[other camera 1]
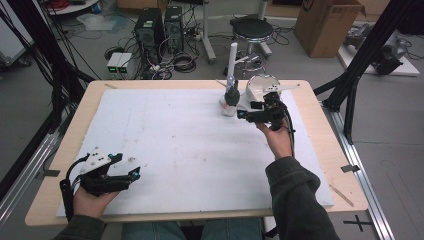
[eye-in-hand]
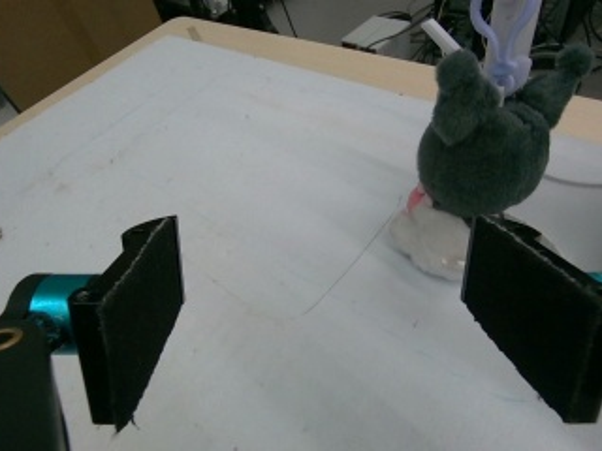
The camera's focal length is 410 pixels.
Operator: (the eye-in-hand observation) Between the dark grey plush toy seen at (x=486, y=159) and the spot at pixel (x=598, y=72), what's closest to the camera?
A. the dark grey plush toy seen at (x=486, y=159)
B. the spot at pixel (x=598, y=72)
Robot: A
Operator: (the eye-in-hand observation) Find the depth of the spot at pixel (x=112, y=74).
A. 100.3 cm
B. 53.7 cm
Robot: B
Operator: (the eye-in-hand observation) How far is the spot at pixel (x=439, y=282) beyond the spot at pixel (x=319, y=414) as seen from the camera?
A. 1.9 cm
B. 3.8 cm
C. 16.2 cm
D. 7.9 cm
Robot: B
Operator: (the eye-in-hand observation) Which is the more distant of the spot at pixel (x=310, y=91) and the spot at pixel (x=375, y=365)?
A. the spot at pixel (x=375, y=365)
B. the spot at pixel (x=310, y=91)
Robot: B
